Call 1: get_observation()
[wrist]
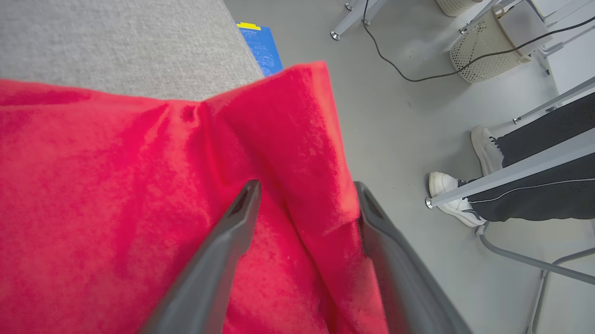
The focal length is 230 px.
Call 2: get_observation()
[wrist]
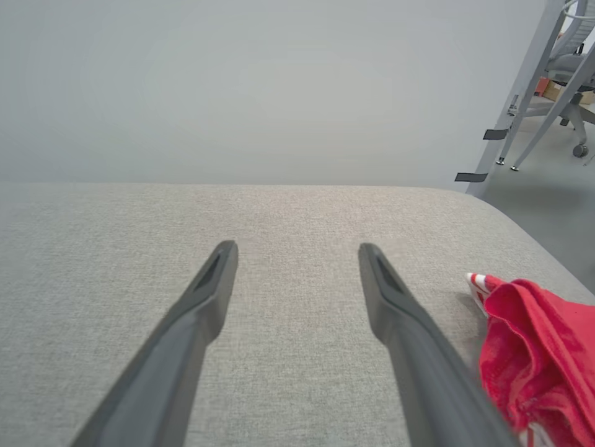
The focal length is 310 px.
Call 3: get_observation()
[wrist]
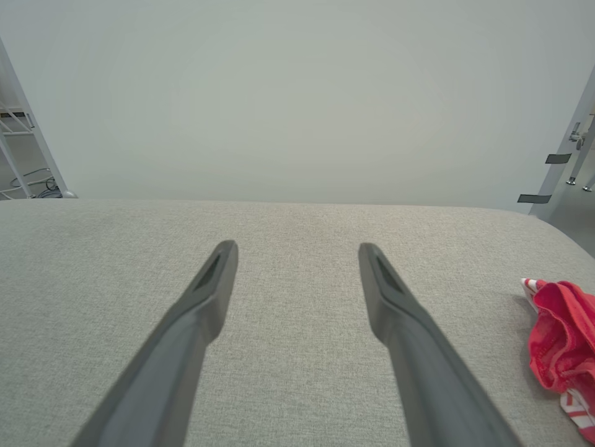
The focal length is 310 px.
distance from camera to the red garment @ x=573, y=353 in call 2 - 17.6 centimeters
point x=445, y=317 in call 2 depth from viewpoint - 24.3 centimeters
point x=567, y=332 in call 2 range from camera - 18.0 centimeters
